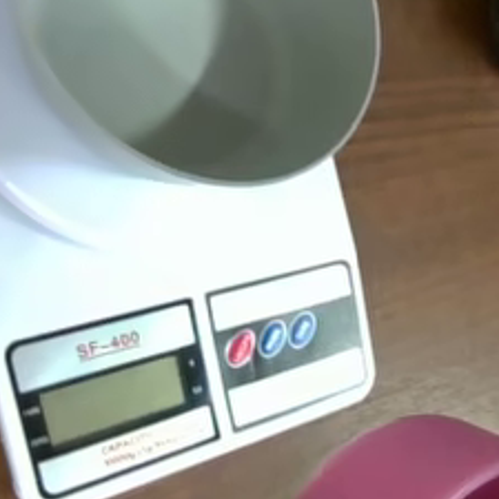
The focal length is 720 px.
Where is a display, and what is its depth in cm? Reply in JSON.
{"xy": [92, 404], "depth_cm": 25.2}
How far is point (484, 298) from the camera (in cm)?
38.2
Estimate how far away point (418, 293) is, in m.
0.358
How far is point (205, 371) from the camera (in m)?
0.276
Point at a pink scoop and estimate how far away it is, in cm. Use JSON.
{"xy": [433, 489], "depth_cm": 8.7}
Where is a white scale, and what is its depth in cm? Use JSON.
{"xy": [167, 300], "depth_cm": 26.6}
